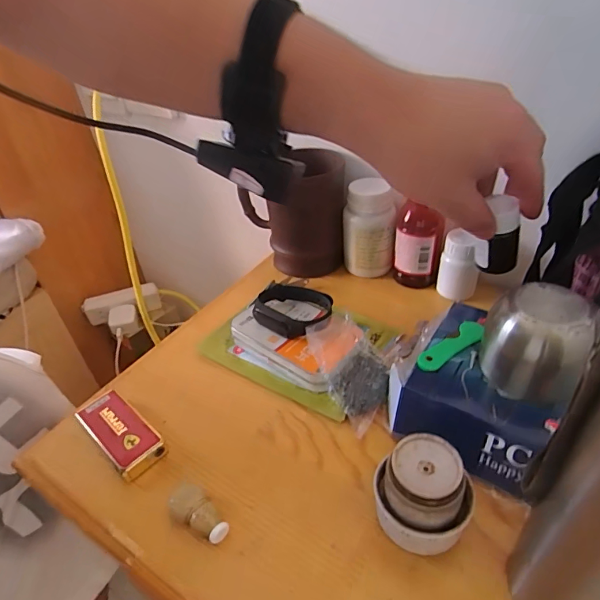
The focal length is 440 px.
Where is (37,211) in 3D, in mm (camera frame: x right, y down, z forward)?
(-389, -131, 649)

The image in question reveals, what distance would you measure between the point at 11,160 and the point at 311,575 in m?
0.632

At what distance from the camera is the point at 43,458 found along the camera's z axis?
309 millimetres

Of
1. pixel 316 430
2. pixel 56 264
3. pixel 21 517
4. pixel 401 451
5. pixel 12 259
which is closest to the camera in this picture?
pixel 401 451

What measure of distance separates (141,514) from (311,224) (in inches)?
10.53

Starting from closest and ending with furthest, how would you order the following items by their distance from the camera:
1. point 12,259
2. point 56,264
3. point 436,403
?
point 436,403
point 12,259
point 56,264

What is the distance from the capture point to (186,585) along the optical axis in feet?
0.785

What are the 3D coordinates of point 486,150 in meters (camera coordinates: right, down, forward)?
(0.106, -0.085, 0.248)

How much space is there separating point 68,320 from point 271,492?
0.577 m

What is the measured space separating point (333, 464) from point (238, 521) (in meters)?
0.069

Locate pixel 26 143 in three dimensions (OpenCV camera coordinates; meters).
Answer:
(-0.372, -0.213, 0.594)

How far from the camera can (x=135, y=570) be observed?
24.9 cm

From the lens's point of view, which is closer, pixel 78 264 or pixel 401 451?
pixel 401 451

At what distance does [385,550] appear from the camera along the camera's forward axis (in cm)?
24.5

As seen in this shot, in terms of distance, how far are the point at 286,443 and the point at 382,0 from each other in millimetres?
359

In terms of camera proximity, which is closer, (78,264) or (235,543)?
(235,543)

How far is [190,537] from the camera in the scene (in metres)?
0.259

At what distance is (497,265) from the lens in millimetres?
341

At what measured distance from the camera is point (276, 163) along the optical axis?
0.918 ft

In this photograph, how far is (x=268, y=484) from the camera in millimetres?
283

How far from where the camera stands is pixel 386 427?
0.308 metres

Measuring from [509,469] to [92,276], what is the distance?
0.680 metres

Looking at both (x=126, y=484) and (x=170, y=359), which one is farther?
(x=170, y=359)
